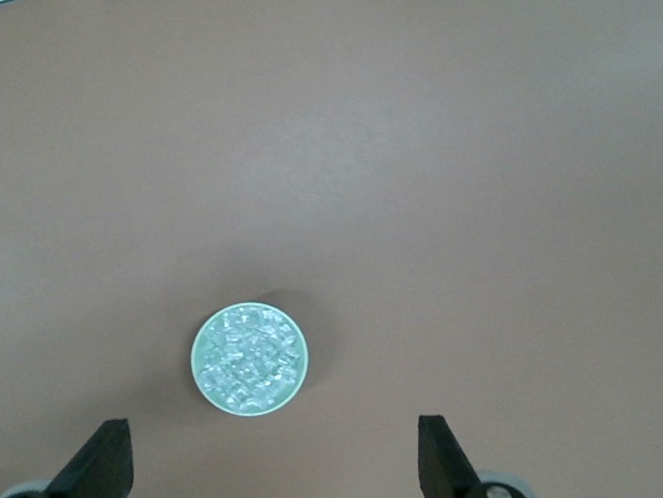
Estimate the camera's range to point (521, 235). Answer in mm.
Roughly 649 mm from the viewpoint.

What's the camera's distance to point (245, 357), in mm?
About 578 mm.

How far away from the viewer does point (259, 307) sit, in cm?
The camera is 56.6 cm from point (259, 307).

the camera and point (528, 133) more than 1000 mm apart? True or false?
false

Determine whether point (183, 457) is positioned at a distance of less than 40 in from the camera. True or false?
true

